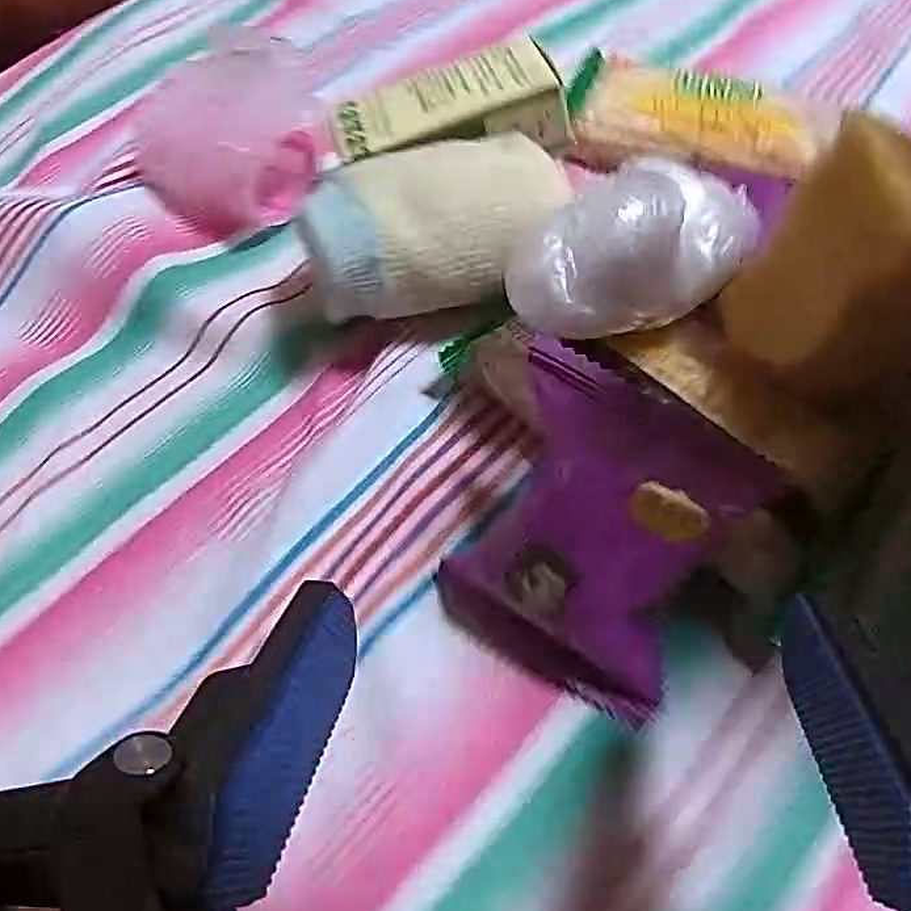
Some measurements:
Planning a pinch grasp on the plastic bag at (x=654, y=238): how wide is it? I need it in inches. 1.3 inches
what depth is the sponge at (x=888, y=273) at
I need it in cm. 13.9 centimetres
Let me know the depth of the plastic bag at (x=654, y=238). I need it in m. 0.165 metres
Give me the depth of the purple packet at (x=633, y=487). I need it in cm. 14.4 centimetres
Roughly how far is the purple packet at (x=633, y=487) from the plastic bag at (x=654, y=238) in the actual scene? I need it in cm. 5.3 centimetres
